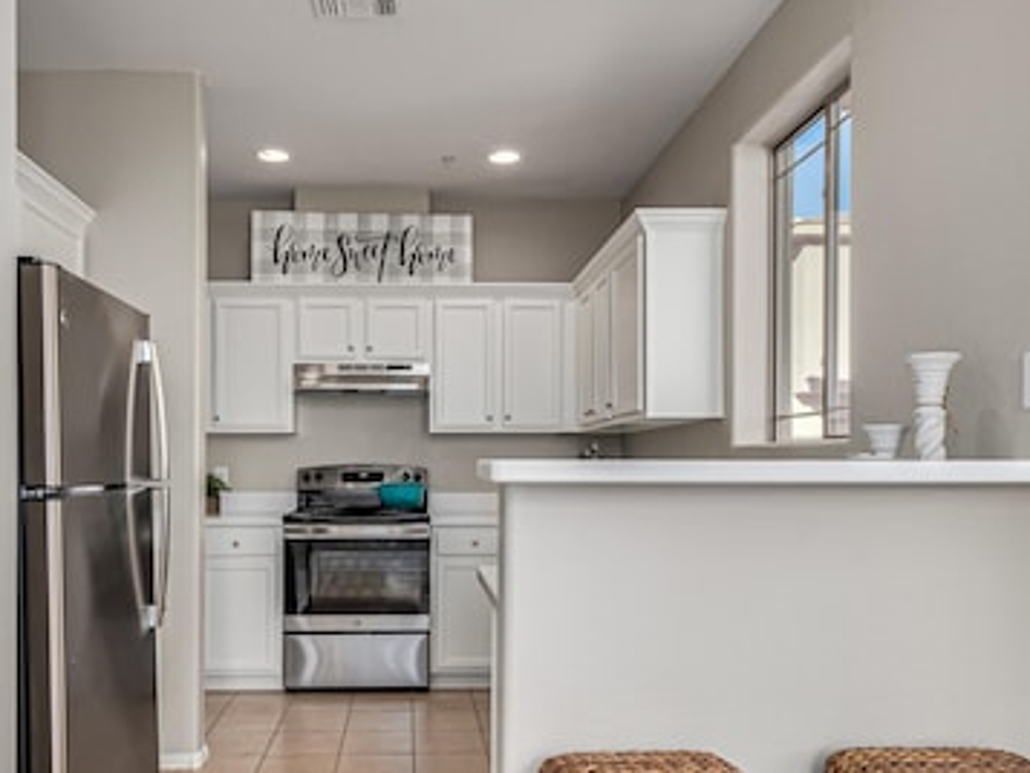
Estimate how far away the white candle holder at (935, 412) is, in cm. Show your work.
Edge pixels: (934, 351), (934, 461)
Real size: about 23.0 cm
Size in pixels = 461 - 351 = 110 px
Focal length: about 980 px
Depth = focal length * real size / size in pixels = 980 * 23.0 / 110 = 204.9 cm
